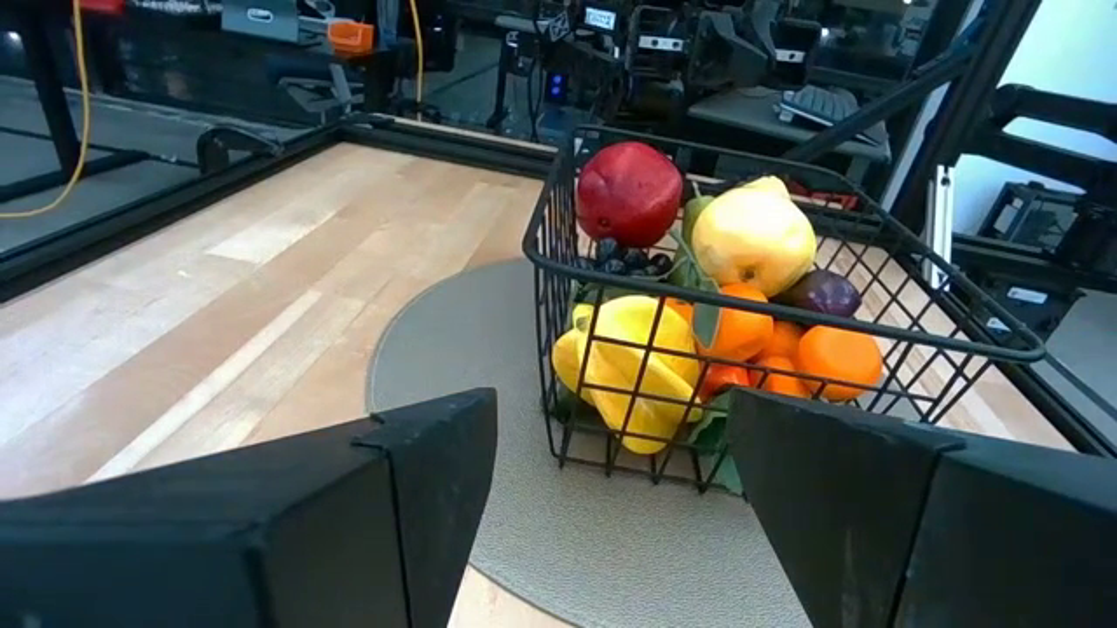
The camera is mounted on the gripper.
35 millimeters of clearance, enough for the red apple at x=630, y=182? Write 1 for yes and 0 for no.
0
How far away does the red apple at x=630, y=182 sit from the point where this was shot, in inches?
approximately 17.2 inches
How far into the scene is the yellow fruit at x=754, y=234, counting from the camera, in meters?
approximately 0.351 meters
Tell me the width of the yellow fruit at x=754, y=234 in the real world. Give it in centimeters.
approximately 7.6 centimeters
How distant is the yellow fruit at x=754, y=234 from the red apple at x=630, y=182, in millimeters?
approximately 122 millimeters
